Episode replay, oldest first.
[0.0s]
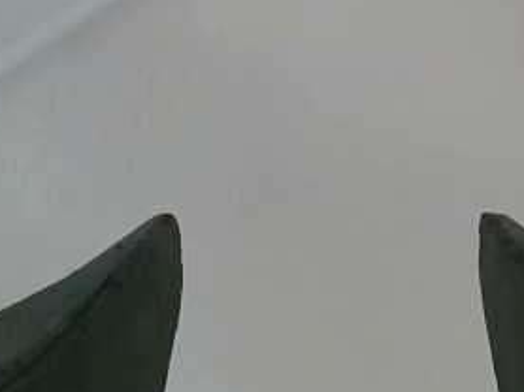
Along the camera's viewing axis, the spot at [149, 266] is 12.8cm out.
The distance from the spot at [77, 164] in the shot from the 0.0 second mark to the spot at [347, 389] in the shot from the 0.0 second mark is 16.8cm.
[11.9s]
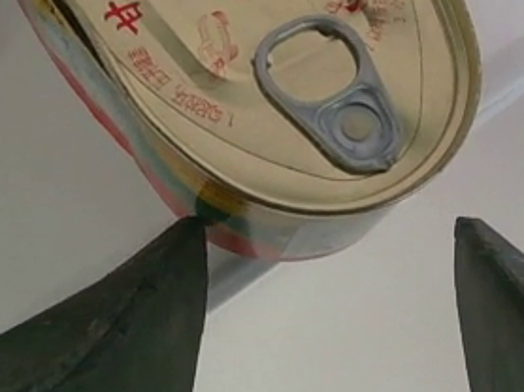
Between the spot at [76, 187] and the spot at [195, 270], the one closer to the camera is the spot at [195, 270].
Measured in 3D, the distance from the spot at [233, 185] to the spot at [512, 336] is 5.2cm.
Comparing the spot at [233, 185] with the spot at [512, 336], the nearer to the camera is the spot at [512, 336].
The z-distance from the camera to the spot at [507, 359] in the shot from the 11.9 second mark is 10.0cm.
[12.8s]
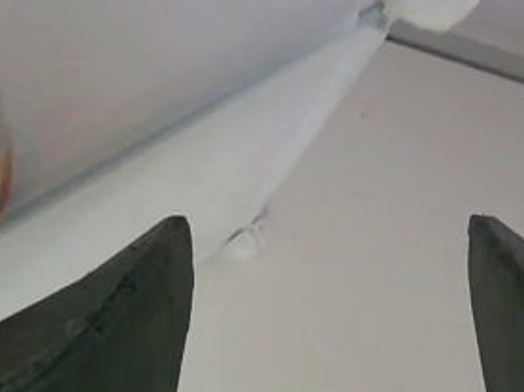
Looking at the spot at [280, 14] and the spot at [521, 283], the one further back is the spot at [280, 14].
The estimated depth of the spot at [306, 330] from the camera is 49.8cm.
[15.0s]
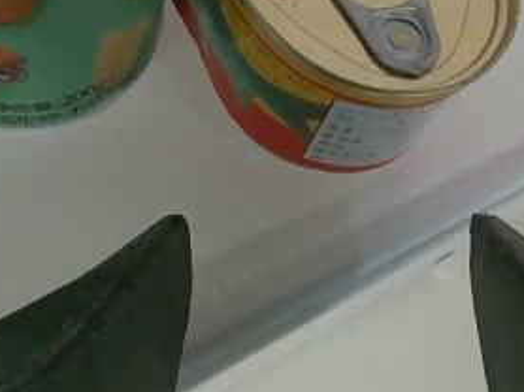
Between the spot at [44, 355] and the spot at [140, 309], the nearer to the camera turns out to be the spot at [44, 355].
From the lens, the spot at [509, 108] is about 19.1cm away.
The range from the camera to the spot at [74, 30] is 13.8cm.
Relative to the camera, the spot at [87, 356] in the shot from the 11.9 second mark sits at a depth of 8.4cm.
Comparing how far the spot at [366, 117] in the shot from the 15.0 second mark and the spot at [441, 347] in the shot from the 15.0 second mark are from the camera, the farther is the spot at [441, 347] in the shot from the 15.0 second mark.
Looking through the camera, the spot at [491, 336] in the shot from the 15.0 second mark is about 12.9cm away.
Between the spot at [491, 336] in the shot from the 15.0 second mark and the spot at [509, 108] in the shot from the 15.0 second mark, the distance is 8.4cm.
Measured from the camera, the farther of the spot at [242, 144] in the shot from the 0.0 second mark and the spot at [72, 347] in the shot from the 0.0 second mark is the spot at [242, 144] in the shot from the 0.0 second mark.
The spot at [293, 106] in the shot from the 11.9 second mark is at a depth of 13.0cm.
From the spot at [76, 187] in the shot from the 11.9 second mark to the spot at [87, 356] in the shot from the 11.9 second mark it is 8.9cm.
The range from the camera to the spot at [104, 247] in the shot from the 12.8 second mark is 25.8cm.
